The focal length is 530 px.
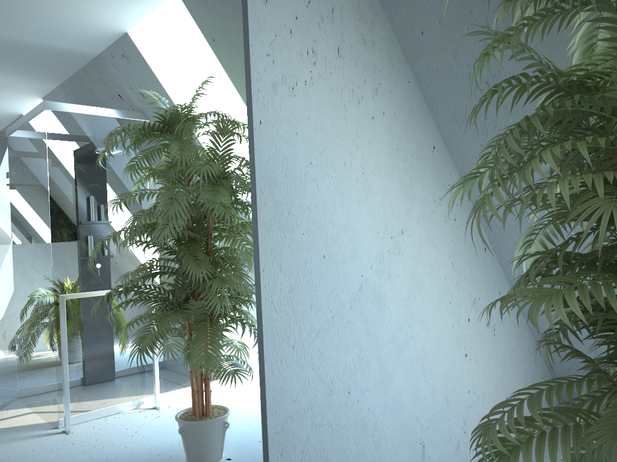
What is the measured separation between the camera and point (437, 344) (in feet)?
7.77

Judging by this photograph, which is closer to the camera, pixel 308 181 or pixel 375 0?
pixel 308 181

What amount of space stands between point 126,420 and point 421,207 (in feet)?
4.80

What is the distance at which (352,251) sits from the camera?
2033 millimetres

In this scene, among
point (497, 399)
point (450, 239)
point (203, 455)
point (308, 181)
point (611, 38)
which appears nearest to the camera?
point (611, 38)

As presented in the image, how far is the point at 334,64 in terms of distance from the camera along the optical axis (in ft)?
6.60

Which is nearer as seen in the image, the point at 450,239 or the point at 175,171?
the point at 175,171

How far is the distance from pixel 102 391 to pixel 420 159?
1573mm

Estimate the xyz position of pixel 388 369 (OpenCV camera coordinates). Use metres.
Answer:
(0.32, 0.56, 2.15)

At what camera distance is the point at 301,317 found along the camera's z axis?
6.08ft

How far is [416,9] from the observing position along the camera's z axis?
2.13 metres

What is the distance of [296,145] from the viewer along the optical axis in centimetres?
187

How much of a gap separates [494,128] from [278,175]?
1028 millimetres

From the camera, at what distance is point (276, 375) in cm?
177

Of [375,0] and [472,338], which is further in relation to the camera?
[472,338]

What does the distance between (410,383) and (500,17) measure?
4.84ft

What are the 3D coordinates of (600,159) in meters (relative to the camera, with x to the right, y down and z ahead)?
(0.63, -0.16, 1.16)

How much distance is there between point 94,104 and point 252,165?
523 millimetres

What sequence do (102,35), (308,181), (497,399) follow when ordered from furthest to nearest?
(497,399) → (308,181) → (102,35)

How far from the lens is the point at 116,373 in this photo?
1.44m

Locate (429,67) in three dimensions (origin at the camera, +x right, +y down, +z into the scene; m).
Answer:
(0.51, -0.69, 2.25)

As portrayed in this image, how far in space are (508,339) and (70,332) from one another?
219 centimetres

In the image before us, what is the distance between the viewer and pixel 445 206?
2451 millimetres
